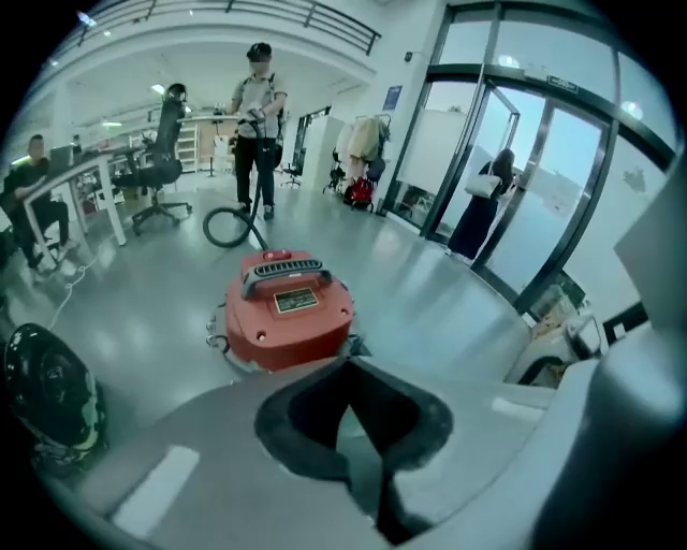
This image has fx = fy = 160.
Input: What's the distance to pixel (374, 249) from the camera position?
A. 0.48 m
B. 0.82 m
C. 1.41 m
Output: C
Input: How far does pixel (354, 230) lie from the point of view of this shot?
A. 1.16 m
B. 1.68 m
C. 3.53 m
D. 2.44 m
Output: B
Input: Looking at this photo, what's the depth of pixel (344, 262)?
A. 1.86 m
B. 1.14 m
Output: B
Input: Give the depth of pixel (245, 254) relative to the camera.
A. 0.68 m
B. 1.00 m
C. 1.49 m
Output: B
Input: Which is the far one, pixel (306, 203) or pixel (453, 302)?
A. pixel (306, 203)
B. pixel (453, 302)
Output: A
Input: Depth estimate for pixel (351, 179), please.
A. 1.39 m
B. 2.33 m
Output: B
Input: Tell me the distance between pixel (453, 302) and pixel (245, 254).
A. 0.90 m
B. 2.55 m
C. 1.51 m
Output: C
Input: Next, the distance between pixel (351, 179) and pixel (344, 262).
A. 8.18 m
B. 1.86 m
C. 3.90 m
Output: B
